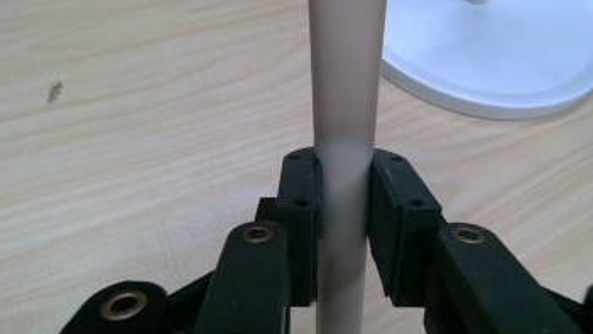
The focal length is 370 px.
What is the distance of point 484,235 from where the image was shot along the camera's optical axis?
7.3cm

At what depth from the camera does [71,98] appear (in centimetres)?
21.8

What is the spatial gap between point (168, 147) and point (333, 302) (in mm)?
135

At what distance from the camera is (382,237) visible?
3.50 inches

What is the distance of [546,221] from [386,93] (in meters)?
0.118

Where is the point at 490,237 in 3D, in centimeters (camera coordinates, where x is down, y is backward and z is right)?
(1.4, -7.3, 4.0)

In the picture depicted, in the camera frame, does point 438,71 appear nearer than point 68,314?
No

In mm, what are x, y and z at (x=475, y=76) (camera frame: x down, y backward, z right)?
(-58, -229, 114)

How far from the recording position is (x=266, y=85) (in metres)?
0.230

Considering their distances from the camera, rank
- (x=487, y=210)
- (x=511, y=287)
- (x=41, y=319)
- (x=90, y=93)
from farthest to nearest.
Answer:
(x=90, y=93)
(x=487, y=210)
(x=41, y=319)
(x=511, y=287)

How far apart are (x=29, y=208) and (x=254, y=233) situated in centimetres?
16.3

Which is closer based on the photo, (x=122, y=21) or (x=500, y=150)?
(x=500, y=150)

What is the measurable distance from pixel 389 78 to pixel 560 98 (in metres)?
0.108

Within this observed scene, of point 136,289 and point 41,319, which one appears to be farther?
point 41,319

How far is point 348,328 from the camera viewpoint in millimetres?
115

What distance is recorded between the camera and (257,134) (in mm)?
212

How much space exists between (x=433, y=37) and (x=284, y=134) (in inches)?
4.86

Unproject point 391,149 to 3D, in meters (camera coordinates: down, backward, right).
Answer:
(-0.010, -0.211, 0.055)

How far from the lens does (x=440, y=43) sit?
242mm

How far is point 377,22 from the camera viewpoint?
8.0 centimetres

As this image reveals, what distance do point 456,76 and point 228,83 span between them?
0.143m

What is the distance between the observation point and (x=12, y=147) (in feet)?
0.659

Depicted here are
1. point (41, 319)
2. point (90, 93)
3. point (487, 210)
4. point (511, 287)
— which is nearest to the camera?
point (511, 287)
